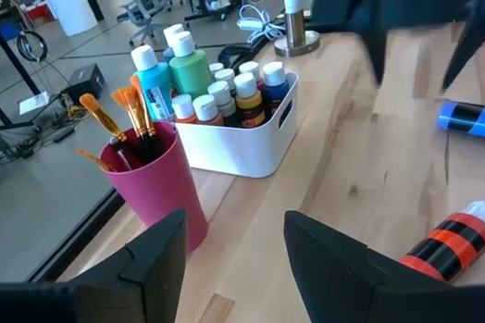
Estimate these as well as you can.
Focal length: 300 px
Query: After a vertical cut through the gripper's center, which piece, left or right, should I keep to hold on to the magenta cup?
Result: left
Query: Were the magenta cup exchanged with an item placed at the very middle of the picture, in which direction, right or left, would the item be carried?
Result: left
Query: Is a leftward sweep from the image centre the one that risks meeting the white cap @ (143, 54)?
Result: yes
